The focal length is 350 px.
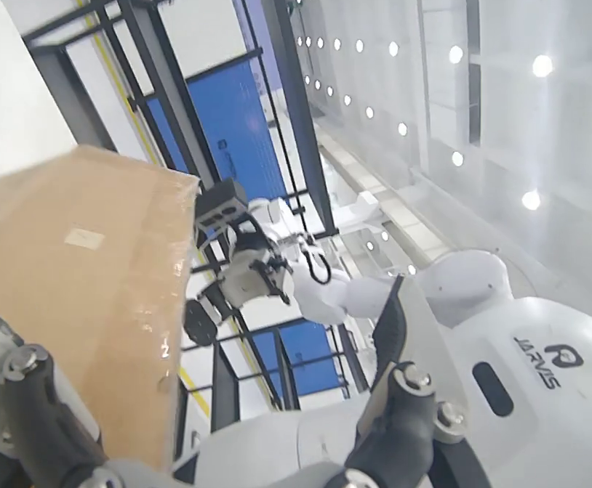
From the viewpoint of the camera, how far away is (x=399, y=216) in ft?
18.921

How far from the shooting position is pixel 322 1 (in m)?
5.879

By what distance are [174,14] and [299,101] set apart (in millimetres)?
2156

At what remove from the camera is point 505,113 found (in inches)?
178.13

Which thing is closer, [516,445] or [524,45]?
[516,445]

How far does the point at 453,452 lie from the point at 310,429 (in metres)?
0.494

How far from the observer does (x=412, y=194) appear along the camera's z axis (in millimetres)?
5773

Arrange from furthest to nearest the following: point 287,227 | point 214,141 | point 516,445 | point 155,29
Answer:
point 214,141 > point 155,29 > point 287,227 > point 516,445

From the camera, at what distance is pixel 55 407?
6.5 centimetres

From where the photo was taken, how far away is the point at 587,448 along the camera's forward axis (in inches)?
13.72

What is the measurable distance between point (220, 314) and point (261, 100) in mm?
2706

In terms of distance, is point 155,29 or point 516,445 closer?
point 516,445

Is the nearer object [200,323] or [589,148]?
[200,323]

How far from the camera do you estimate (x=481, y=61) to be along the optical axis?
177.10 inches

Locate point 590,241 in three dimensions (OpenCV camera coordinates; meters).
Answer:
(3.140, -0.024, 4.206)

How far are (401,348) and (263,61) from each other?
2990 mm

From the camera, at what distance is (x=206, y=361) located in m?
2.657

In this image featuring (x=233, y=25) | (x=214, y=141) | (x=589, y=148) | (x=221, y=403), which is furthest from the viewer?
(x=589, y=148)

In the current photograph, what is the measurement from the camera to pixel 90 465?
59mm

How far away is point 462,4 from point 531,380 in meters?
5.129

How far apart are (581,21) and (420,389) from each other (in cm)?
469.4

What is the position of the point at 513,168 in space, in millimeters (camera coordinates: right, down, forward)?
(2571, -903, 4679)

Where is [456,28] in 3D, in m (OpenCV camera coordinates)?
(1.871, -2.532, 4.509)
